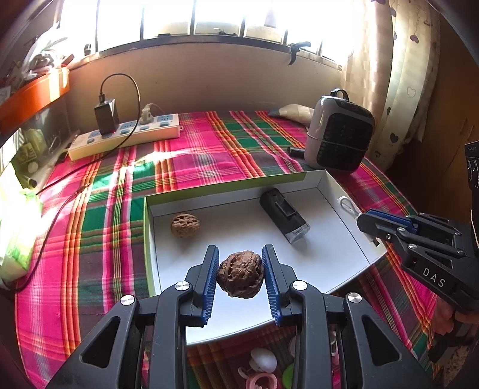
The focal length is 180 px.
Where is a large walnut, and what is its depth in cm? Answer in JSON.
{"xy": [240, 276], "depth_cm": 9.6}
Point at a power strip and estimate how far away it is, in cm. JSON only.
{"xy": [165, 127], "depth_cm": 31.0}
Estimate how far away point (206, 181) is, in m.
0.25
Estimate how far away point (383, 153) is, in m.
0.69
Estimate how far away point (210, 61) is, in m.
0.39
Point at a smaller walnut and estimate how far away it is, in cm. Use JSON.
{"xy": [185, 224], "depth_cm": 17.3}
